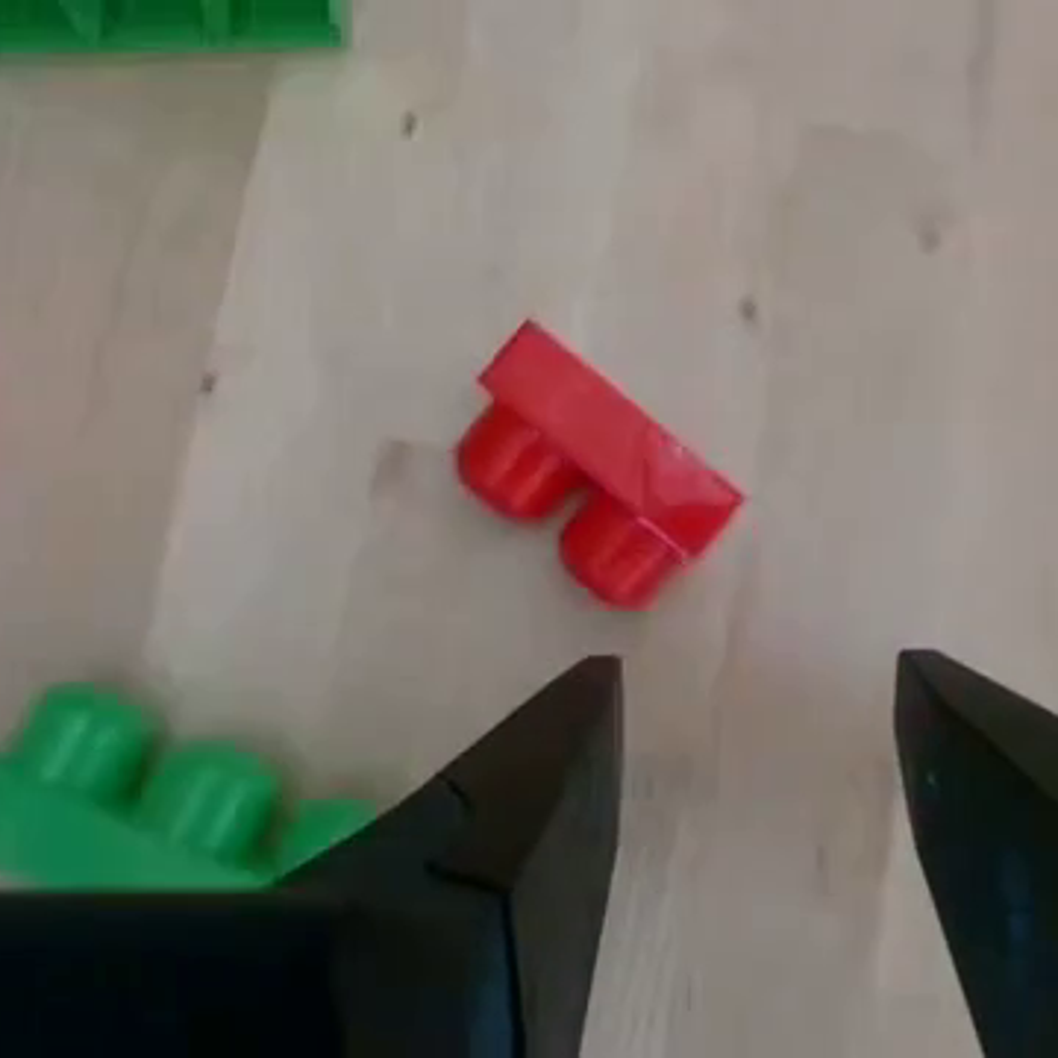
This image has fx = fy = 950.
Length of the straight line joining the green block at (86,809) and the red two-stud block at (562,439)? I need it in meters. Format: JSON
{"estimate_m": 0.13}
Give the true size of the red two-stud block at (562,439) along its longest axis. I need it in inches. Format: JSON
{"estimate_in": 2}
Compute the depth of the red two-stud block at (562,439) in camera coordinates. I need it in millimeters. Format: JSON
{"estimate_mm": 207}
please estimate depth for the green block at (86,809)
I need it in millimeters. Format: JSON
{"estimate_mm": 196}
